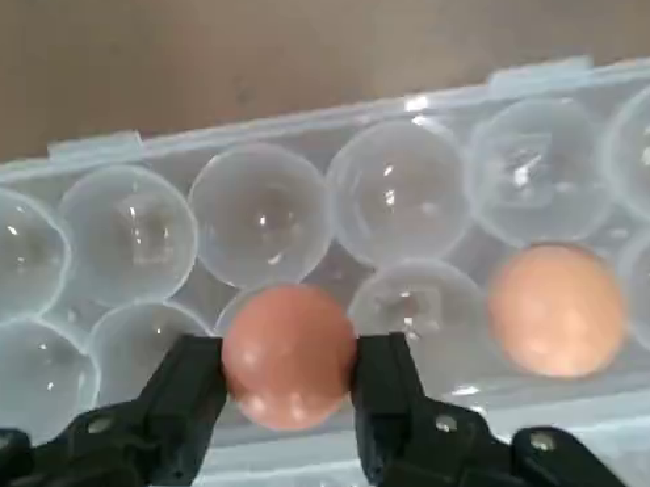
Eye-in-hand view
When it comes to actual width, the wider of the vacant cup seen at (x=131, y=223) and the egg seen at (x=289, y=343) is the vacant cup.
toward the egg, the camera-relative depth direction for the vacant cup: closer
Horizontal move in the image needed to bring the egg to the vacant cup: left.
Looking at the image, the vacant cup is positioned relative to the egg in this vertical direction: up.
